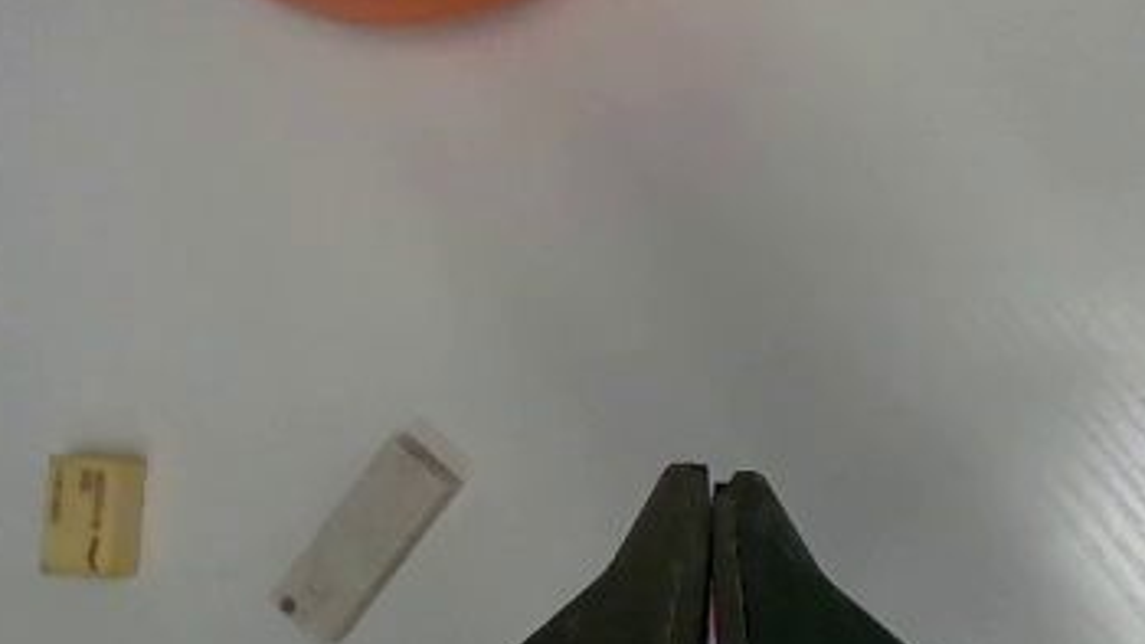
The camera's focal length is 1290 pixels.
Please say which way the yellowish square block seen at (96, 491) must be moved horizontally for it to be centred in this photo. Right
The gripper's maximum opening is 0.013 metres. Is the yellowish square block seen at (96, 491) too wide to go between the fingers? Yes
